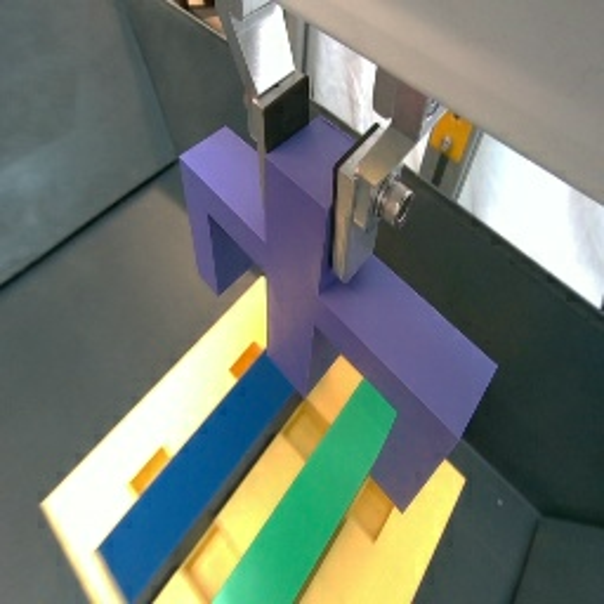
### Depth of the spot at pixel <442, 130> from the viewer?
A: 15.6cm
B: 7.3cm
C: 33.5cm
C

### What's the depth of the spot at pixel <390, 234> in this frame?
A: 35.2cm
B: 16.9cm
A

### Depth of the spot at pixel <48, 428> from the viewer?
A: 8.5cm
B: 34.5cm
C: 17.1cm
B

### please estimate depth for the spot at pixel <55, 430>
A: 72.4cm
B: 34.4cm
B

